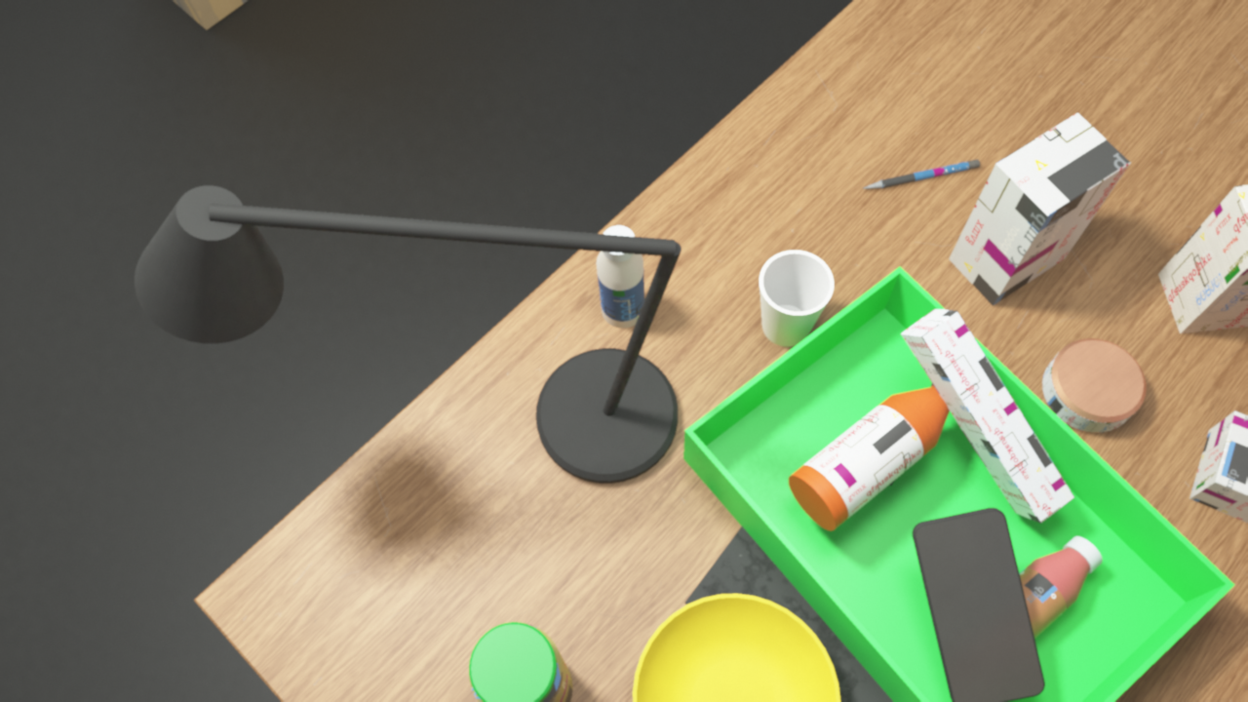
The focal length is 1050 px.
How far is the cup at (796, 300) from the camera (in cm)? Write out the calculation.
Real size ≈ 9.1 cm
Edge pixels: (796, 251), (796, 344)
Size in pixels = 344 - 251 = 93 px
Depth = focal length * real size / size in pixels = 1050 * 9.1 / 93 = 102.7 cm
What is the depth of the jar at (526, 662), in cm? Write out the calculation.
Real size ≈ 7.0 cm
Edge pixels: (469, 662), (564, 662)
Size in pixels = 564 - 469 = 95 px
Depth = focal length * real size / size in pixels = 1050 * 7.0 / 95 = 77.4 cm
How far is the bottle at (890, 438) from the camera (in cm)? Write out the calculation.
Real size ≈ 15.5 cm
Edge pixels: (804, 509), (941, 397)
Size in pixels = sqrt((941 - 804)^2 + (509 - 397)^2) = 177 px
Depth = focal length * real size / size in pixels = 1050 * 15.5 / 177 = 91.9 cm
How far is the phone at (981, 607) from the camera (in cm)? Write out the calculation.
Real size ≈ 7.5 cm
Edge pixels: (932, 619), (1024, 598)
Size in pixels = sqrt((1024 - 932)^2 + (619 - 598)^2) = 94 px
Depth = focal length * real size / size in pixels = 1050 * 7.5 / 94 = 83.8 cm
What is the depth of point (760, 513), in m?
0.881
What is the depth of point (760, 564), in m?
0.935
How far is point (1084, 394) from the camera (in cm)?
95.9
